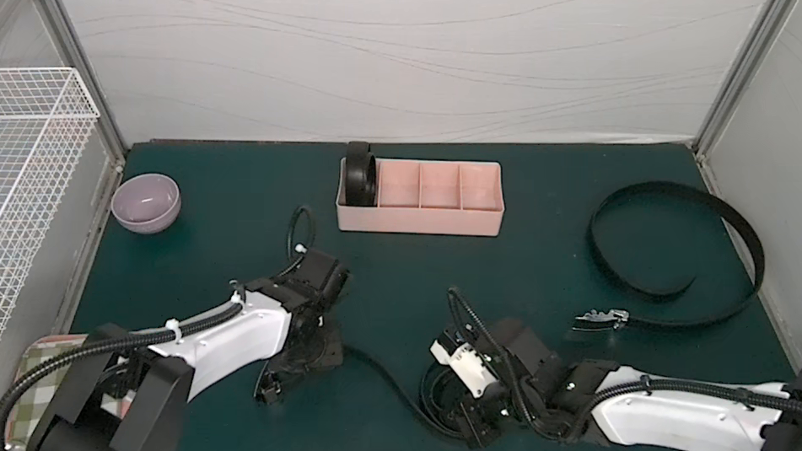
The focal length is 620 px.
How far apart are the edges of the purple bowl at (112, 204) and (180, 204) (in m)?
0.123
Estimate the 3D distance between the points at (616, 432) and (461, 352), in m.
0.229
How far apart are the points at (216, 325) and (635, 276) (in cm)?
72.2
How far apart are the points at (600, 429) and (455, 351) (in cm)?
21.4
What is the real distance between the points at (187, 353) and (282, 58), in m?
0.711
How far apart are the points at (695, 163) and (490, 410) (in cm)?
76.1
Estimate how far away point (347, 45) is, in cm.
110.1
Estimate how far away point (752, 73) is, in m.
1.113
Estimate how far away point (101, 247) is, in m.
1.088
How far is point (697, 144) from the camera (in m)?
1.264
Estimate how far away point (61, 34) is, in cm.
102.7
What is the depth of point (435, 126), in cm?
123.4
